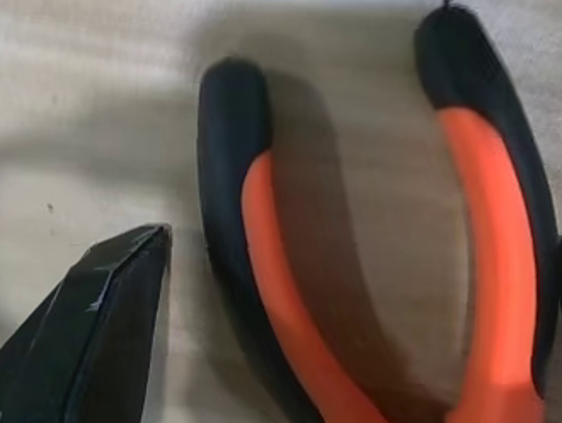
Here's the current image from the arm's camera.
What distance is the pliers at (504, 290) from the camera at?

11.3 centimeters.

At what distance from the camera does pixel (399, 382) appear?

12.5 centimeters.

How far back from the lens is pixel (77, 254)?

12.5 centimeters.

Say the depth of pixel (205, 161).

11.6 centimeters.

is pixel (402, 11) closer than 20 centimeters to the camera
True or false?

True.

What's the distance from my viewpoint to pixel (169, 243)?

12.1 centimeters.

